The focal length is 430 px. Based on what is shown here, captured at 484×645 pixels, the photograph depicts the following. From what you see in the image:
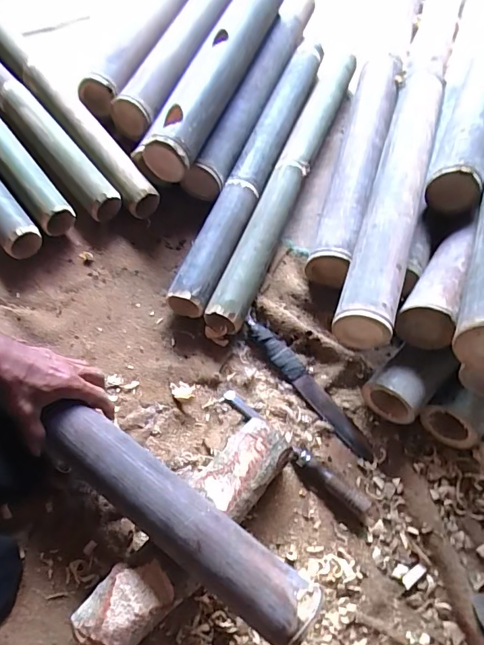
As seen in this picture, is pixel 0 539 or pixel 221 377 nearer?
pixel 0 539

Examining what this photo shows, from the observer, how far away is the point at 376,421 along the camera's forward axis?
2.139 feet

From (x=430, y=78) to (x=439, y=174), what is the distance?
24.7 cm

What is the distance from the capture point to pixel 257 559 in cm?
42.7

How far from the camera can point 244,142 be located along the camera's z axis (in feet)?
2.62

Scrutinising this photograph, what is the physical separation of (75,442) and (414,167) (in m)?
0.62

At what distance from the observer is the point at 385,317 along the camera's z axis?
0.56 meters

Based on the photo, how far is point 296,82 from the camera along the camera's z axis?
0.88 metres

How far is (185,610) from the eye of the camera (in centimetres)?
49.1

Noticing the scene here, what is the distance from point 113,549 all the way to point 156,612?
104 mm

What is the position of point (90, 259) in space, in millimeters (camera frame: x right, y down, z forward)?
(-253, -97, 693)

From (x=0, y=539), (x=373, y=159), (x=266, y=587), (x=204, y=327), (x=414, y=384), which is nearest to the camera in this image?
(x=266, y=587)

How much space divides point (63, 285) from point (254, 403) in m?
0.35

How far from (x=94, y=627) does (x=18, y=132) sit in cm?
75.7

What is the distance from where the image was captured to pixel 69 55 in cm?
98.4

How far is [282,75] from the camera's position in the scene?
34.47 inches

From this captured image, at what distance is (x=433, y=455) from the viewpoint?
2.092ft

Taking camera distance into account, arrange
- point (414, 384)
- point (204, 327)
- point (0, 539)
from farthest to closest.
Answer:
1. point (204, 327)
2. point (414, 384)
3. point (0, 539)

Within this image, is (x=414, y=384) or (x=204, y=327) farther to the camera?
(x=204, y=327)

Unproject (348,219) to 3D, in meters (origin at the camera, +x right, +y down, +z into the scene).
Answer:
(0.157, -0.152, 0.723)

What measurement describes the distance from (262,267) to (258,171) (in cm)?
18.5

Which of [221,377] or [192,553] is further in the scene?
[221,377]

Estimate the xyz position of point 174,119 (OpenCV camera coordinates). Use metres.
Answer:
(-0.109, -0.296, 0.676)
